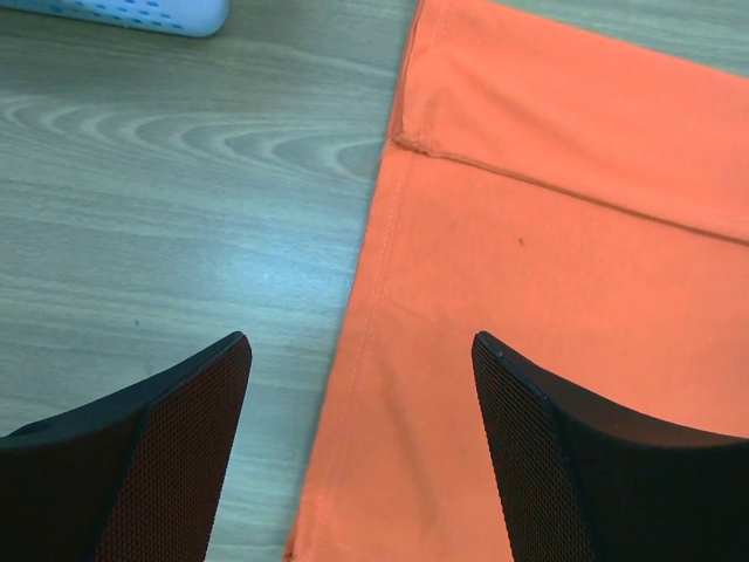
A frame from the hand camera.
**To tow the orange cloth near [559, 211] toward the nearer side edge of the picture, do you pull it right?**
yes

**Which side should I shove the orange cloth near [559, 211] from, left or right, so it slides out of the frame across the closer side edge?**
left

